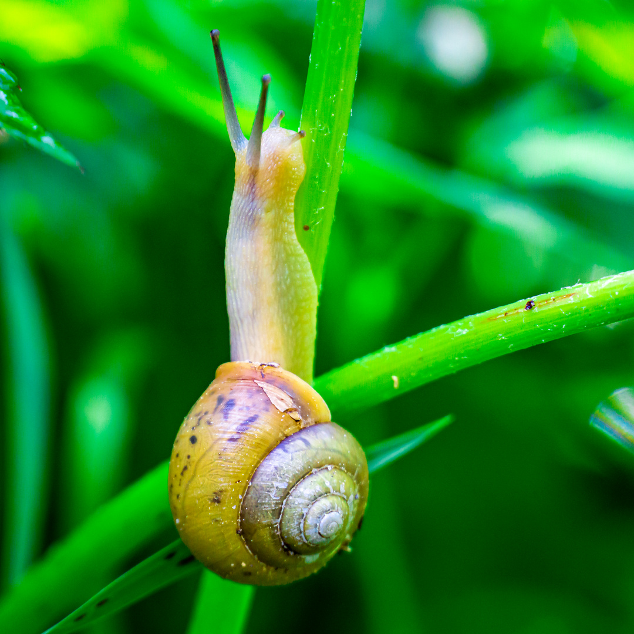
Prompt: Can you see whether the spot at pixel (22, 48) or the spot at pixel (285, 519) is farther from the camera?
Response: spot at pixel (22, 48)

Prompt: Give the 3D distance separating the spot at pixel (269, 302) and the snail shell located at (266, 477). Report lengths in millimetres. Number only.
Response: 16

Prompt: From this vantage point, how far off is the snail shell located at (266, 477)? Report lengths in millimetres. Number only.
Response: 67

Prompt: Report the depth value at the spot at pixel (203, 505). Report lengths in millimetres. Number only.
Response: 64

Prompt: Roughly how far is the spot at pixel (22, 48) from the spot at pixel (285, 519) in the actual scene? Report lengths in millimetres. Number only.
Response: 63

